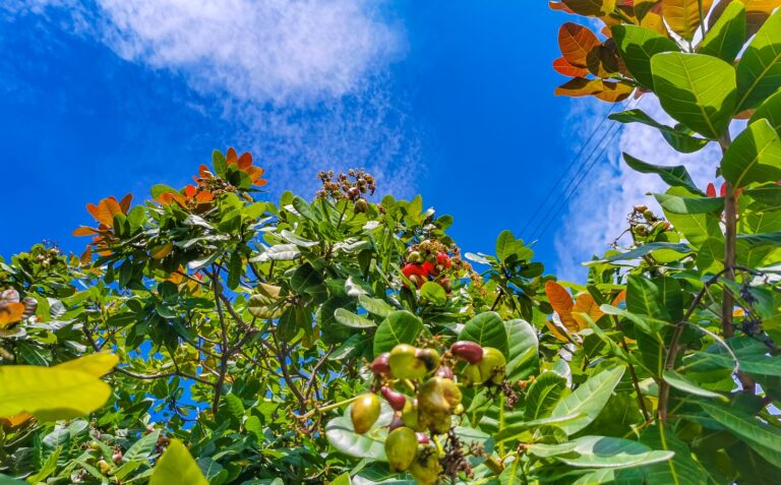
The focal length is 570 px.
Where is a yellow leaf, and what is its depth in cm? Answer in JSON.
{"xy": [92, 364], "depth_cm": 38.3}
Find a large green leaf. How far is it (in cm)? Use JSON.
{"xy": [601, 452], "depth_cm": 57.1}
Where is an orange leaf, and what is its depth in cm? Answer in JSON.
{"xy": [561, 303], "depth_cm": 108.8}
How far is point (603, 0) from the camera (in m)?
1.064
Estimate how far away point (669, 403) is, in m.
0.746
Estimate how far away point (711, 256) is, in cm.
85.8
